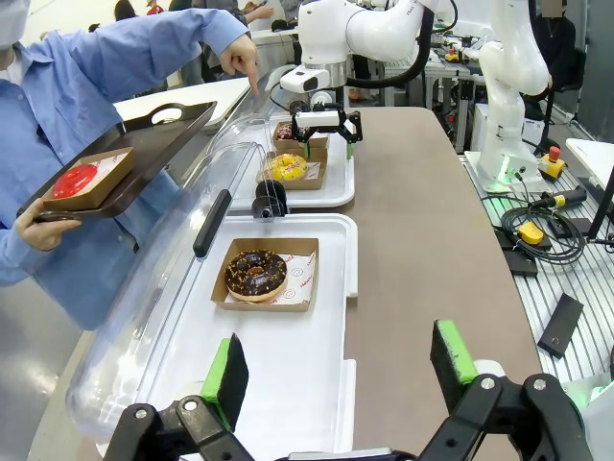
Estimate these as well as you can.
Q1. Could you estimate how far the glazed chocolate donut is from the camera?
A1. 49.8 centimetres

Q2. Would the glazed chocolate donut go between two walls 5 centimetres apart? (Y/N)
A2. N

